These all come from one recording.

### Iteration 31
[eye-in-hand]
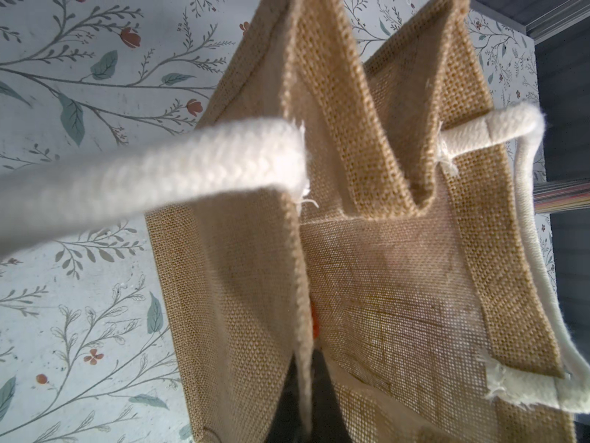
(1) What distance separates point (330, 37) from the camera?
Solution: ~7.2 cm
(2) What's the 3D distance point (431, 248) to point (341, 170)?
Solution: ~9.2 cm

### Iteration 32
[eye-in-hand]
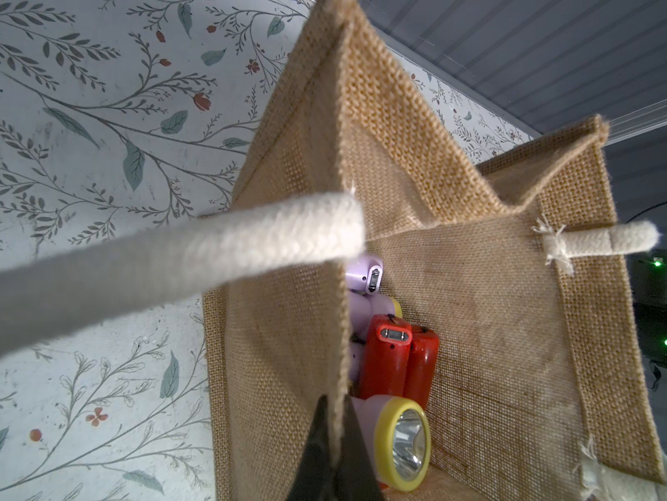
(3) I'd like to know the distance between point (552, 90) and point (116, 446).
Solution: ~82.1 cm
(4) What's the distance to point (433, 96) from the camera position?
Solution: ~46.9 cm
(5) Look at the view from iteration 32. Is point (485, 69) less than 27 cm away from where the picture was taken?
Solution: No
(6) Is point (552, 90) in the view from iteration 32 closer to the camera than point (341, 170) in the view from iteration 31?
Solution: No
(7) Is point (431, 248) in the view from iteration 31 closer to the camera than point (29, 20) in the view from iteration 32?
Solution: Yes
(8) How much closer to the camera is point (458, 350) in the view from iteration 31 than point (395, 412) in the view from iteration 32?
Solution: 4.1 cm
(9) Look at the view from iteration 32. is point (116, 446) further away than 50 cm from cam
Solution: No
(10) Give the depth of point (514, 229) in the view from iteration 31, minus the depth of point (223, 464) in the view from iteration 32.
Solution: -13.0 cm
